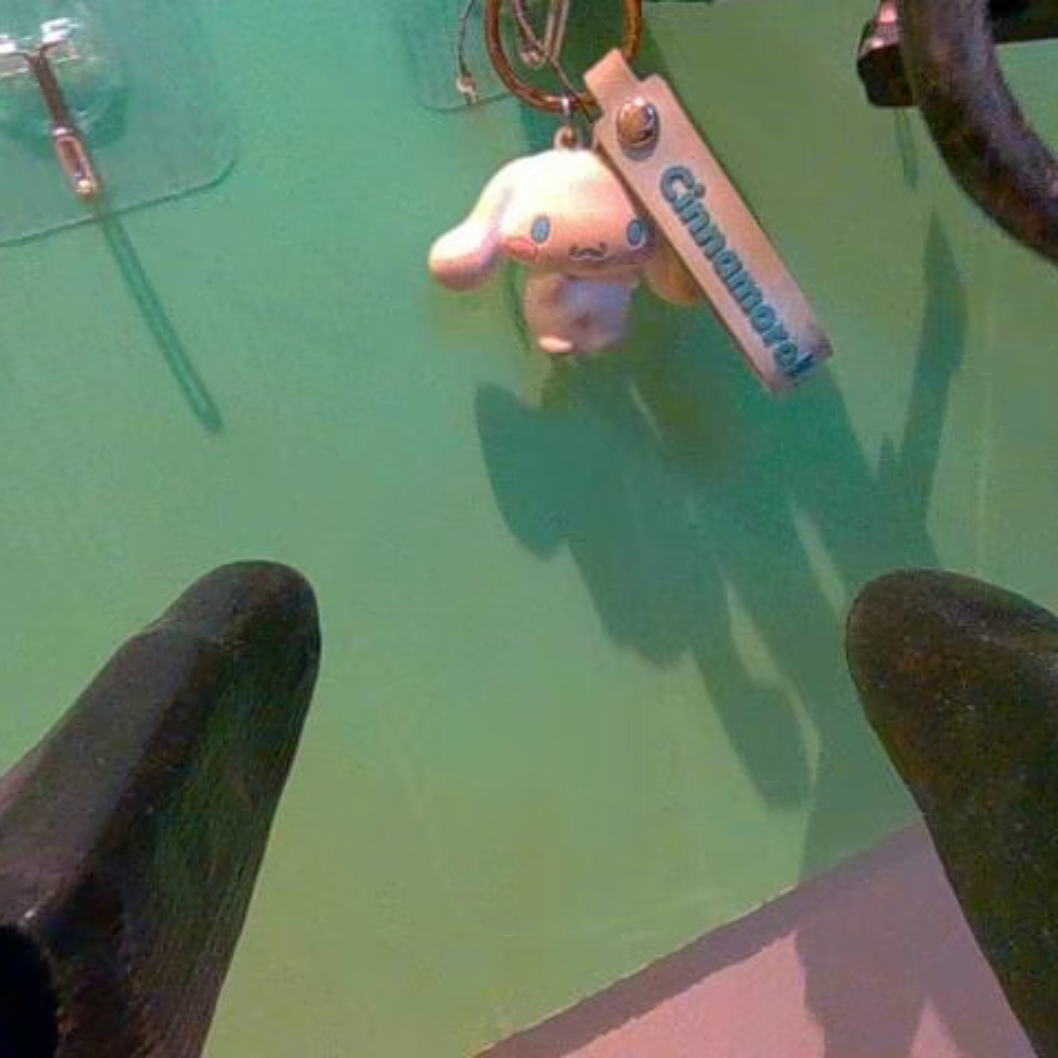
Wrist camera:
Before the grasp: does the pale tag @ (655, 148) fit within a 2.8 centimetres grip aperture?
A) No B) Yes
B
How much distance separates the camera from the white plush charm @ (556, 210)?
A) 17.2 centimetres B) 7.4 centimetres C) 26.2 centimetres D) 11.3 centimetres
A
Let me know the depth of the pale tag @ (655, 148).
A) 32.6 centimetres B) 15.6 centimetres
B
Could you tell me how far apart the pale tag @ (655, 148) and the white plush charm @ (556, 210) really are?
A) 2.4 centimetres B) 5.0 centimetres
A
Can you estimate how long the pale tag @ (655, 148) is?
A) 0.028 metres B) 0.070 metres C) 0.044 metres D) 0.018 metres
B
